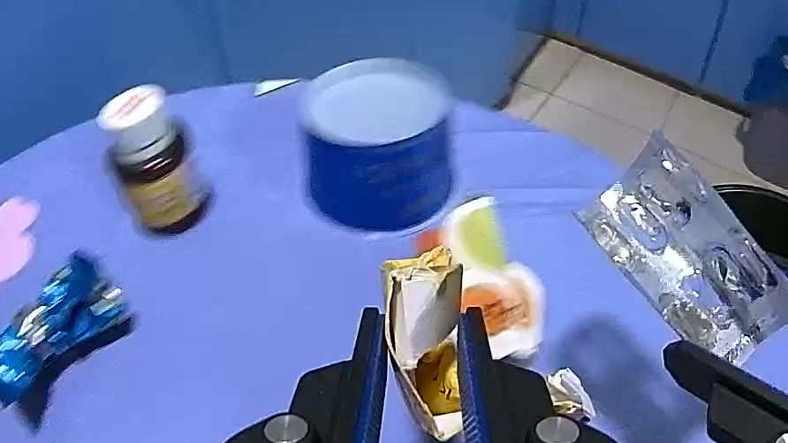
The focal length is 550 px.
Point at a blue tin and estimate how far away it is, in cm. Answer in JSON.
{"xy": [376, 154], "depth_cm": 23.3}
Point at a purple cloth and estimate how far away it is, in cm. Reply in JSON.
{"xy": [213, 428], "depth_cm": 19.1}
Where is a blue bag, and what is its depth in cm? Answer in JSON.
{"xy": [781, 80], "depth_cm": 99.0}
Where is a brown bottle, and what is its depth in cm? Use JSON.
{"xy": [155, 163], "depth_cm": 23.2}
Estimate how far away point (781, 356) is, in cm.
20.8
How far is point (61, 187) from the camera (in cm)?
28.3
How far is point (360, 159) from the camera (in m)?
0.24
